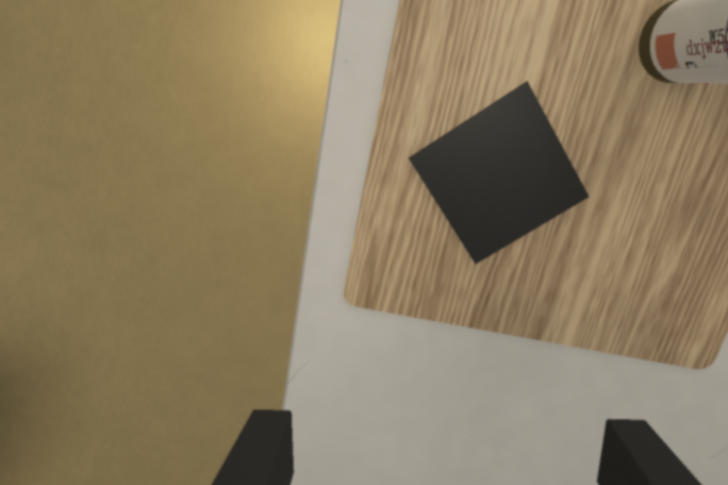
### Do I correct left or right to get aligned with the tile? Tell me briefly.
Going by the photo, right.

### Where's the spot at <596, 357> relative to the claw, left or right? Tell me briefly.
Right, no doubt.

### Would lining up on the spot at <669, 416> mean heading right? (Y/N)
Y

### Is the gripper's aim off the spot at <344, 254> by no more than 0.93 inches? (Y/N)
N

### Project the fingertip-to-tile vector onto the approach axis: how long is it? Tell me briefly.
Looks like 9.5 inches.

